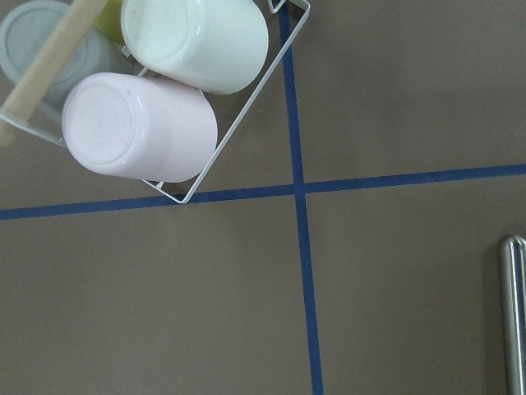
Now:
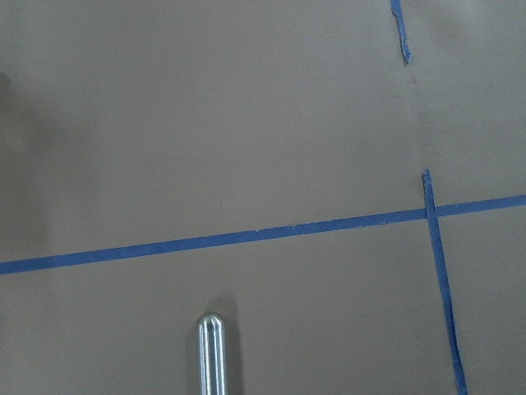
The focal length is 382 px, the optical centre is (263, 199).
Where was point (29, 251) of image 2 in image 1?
[340, 173]
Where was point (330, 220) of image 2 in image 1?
out of view
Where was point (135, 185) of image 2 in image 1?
[432, 116]
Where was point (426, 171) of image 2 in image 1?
out of view
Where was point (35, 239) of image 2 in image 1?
[346, 163]
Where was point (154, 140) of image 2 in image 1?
[449, 75]
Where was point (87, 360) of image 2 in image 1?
[394, 271]
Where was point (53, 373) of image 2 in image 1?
[365, 280]
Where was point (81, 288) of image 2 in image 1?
[387, 207]
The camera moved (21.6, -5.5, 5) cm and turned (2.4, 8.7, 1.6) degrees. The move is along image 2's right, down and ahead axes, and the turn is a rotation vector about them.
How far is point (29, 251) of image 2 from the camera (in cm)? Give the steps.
Match in image 1: (340, 173)
Lens distortion: small
Corrected for the turn = (340, 173) rotated by (-2.4, -8.7, -1.6) degrees = (280, 188)
Parallax in x = 280 - 29 = 251 px
Pixels from centre = 280 - 263 = 17 px
Depth = (focal length * move right - pixels from centre * move ahead) / parallax = (382 * 21.6 - 17 * 5) / 251 = (8251.2 - 85) / 251 = 8166.2 / 251 = 32.5 cm
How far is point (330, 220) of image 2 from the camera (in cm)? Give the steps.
Match in image 1: out of view, so can't triangulate
Depth ≈ 35.1 cm
